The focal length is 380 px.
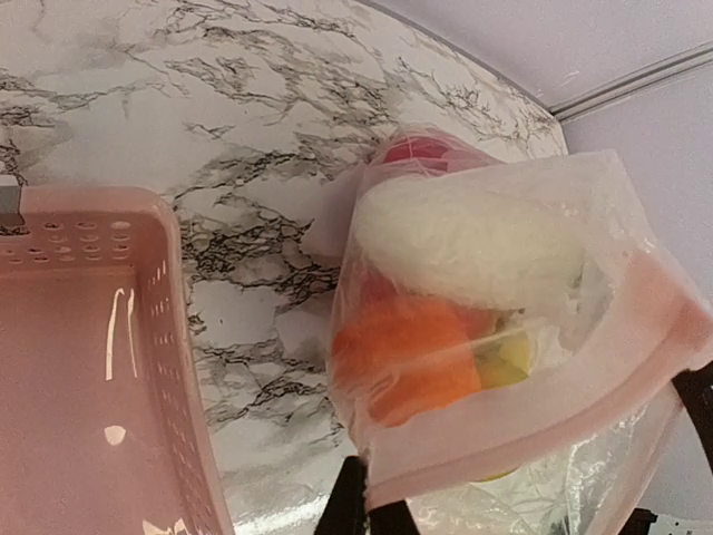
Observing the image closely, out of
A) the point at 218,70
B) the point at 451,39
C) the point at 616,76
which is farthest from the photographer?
the point at 616,76

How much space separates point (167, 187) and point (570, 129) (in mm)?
781

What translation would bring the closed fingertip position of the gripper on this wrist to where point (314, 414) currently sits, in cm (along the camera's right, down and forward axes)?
(-3.4, 4.2, 15.1)

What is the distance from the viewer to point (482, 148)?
436 mm

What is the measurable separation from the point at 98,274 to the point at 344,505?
0.185m

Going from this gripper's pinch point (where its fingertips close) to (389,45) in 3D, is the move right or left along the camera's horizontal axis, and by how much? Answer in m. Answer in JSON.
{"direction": "right", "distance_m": 0.028}

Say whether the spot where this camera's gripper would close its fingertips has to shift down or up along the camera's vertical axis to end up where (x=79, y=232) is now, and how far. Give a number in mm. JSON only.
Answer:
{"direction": "up", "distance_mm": 71}

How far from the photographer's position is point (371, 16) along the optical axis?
36.2cm

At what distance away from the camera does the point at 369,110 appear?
0.328 meters

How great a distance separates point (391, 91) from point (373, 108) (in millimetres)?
40

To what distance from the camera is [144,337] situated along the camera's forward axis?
7.29 inches

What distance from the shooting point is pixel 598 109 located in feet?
2.050

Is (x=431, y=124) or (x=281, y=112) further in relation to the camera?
(x=431, y=124)

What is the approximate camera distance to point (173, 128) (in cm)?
21.6

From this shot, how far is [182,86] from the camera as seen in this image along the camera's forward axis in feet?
0.731

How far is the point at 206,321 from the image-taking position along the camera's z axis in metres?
0.213

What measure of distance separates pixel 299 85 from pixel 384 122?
0.302ft

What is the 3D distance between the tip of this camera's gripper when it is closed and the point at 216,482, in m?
0.071

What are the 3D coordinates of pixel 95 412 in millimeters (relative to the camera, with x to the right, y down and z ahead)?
(-146, 75, 160)

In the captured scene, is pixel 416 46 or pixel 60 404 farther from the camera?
pixel 416 46

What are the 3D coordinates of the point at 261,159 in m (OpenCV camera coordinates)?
(-0.073, -0.082, 0.253)

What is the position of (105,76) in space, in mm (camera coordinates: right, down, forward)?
(-174, -134, 189)

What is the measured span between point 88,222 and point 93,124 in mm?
112

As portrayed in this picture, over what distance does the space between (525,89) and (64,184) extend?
2.362 ft

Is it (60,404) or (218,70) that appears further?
(218,70)

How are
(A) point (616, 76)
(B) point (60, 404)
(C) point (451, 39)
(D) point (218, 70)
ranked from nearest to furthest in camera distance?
1. (B) point (60, 404)
2. (D) point (218, 70)
3. (C) point (451, 39)
4. (A) point (616, 76)

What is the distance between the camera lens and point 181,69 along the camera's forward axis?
0.224 m
